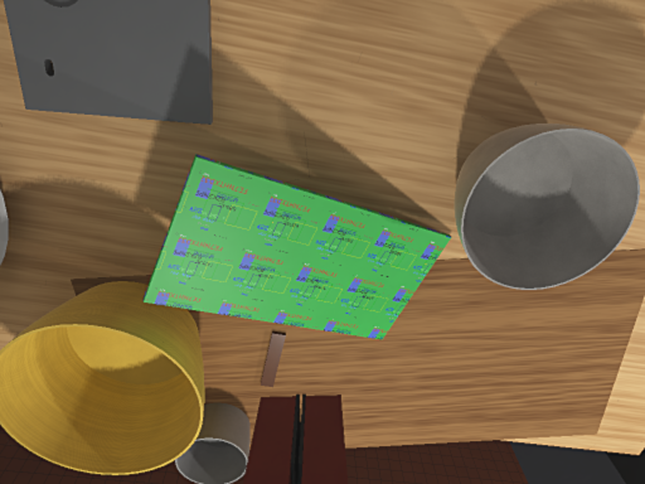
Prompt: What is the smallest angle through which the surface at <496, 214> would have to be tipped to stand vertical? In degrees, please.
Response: 90°

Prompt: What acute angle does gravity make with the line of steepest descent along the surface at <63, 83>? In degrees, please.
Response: 90°

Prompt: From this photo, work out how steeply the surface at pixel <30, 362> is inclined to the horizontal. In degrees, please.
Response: 76°

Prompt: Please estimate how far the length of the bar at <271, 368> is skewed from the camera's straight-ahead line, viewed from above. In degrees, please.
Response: 16°

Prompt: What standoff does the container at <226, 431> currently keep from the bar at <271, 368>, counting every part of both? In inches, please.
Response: 2.0 inches

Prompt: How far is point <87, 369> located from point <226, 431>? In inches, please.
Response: 6.7 inches

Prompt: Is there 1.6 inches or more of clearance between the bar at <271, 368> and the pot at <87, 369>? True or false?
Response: true

